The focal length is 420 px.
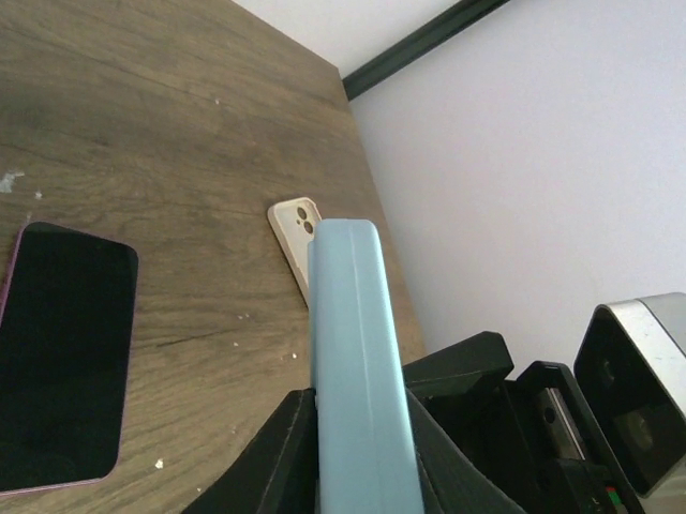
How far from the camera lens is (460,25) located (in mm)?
646

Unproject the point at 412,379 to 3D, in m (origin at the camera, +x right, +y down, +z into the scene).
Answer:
(0.025, 0.045, 0.160)

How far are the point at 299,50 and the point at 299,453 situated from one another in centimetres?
65.7

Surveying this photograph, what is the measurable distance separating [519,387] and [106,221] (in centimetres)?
28.2

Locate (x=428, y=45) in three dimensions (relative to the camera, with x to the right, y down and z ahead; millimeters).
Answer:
(131, -349, 675)

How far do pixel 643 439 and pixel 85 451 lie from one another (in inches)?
10.36

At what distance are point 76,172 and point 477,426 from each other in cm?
29.8

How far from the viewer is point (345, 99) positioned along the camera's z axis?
27.60 inches

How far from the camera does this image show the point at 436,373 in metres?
0.163

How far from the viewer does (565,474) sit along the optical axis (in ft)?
0.457

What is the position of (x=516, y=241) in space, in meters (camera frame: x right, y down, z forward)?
(0.250, -0.029, 0.621)

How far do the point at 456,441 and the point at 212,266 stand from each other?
247 mm

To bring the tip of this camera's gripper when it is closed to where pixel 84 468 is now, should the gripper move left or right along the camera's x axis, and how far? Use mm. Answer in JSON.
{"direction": "left", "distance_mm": 146}

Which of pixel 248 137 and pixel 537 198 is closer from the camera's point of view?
pixel 248 137

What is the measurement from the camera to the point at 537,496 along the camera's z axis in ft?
0.494

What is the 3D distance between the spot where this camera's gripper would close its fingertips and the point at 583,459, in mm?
104

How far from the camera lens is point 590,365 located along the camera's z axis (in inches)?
5.19

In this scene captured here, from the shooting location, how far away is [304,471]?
2.71 inches

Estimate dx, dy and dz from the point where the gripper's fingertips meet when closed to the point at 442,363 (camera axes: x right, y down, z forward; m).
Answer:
(0.037, 0.006, 0.071)

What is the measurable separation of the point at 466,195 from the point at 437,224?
0.210ft

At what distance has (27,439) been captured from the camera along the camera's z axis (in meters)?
0.214

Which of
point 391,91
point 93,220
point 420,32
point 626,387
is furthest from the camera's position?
point 391,91

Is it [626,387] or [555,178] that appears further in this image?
[555,178]

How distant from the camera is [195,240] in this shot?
1.153 ft

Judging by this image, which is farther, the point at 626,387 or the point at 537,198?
the point at 537,198

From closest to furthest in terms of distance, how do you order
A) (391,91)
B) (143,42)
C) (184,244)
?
(184,244), (143,42), (391,91)

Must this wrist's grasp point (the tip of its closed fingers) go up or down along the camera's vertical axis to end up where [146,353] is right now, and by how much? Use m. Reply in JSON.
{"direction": "down", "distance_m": 0.029}
